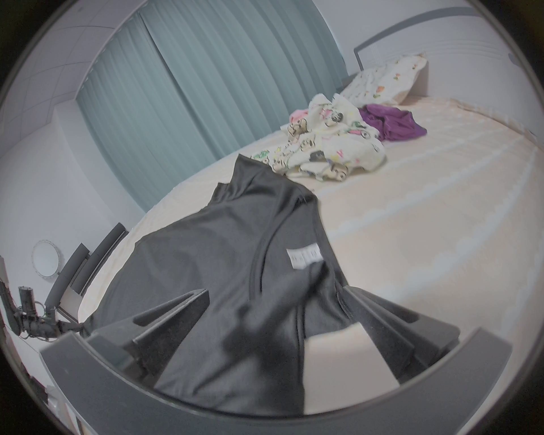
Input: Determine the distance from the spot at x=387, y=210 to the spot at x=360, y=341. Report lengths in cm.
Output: 12.4
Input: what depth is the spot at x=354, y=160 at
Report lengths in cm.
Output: 17.1
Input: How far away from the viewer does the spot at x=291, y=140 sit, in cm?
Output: 34.0
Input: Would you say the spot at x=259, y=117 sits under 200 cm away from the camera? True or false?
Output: True.
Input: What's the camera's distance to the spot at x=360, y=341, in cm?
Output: 6.6
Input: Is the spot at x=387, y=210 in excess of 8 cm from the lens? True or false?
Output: True.
